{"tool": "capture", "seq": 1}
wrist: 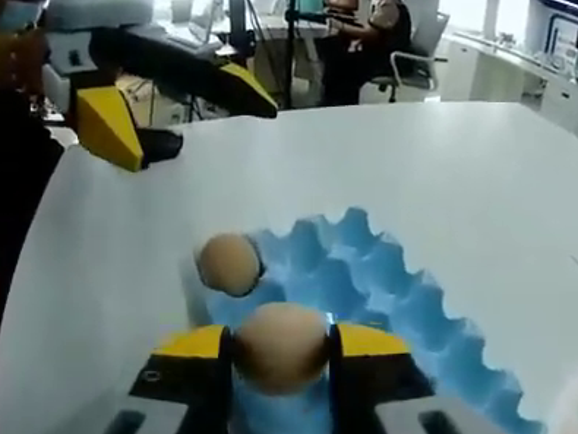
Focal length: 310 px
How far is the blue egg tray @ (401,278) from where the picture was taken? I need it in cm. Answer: About 21.1 cm
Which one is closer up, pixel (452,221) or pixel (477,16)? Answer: Pixel (452,221)
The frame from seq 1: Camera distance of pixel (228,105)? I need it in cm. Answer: About 18.9 cm
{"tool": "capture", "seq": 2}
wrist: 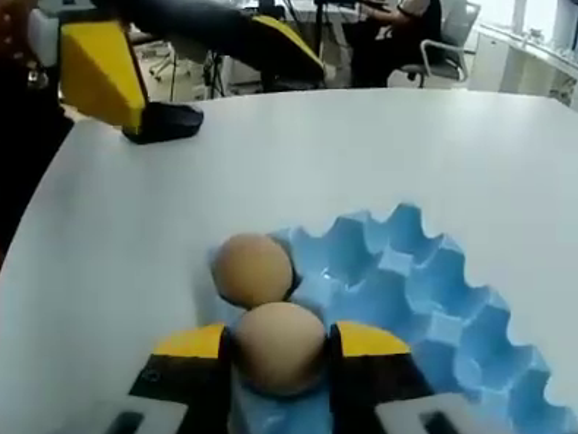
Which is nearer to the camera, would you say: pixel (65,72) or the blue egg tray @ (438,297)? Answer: Pixel (65,72)
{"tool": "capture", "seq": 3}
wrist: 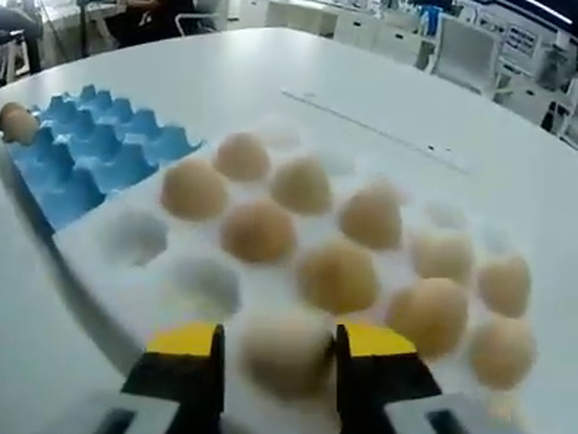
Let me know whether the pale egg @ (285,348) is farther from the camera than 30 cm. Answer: No
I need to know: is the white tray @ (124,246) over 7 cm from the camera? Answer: Yes
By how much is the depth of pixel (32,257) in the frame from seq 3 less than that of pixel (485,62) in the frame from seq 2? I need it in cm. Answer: 213.4 cm
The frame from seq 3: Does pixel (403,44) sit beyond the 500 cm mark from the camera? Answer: No
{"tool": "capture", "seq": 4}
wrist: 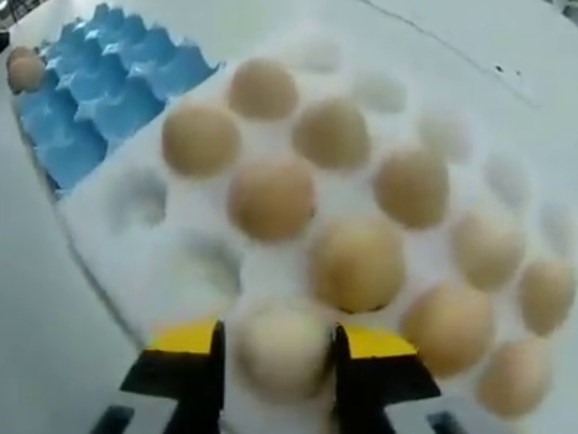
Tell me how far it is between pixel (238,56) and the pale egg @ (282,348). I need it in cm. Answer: About 23.5 cm
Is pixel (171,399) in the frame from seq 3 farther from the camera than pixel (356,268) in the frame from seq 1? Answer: No
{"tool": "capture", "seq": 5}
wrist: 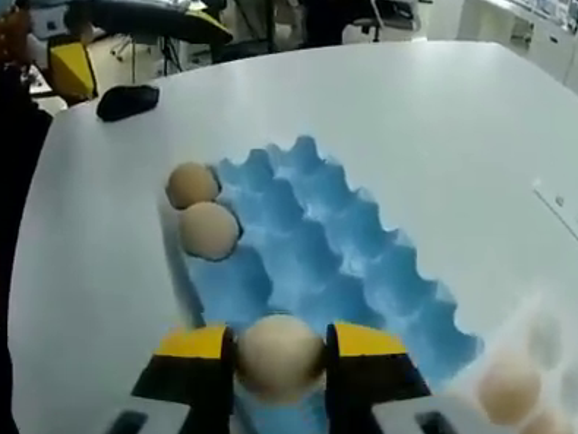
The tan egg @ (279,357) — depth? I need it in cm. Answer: About 9.9 cm
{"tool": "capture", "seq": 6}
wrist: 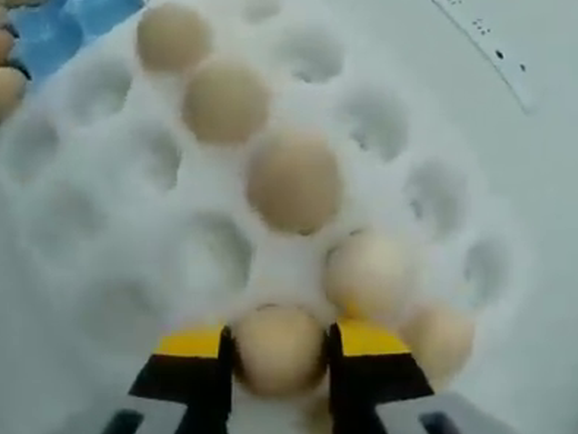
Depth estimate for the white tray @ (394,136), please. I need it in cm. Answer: About 14.8 cm
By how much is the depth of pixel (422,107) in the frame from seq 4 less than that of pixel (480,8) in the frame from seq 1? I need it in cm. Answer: 382.0 cm
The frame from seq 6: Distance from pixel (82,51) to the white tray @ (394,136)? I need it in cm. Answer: About 18.6 cm
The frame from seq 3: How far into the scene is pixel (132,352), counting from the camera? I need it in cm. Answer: About 14.1 cm
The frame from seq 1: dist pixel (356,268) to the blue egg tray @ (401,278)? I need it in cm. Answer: About 3.6 cm
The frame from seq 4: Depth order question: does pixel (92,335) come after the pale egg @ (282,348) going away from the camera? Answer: Yes
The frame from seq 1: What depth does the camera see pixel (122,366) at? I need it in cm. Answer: About 16.9 cm
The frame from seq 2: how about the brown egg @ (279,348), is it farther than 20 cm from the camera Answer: No
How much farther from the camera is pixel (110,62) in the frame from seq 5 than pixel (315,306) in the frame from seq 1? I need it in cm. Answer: 220.0 cm
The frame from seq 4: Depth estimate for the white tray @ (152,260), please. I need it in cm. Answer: About 13.6 cm
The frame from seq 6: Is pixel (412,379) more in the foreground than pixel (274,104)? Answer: Yes
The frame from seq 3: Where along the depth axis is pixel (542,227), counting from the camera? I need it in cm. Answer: About 28.5 cm
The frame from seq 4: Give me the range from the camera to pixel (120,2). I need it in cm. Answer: About 30.0 cm
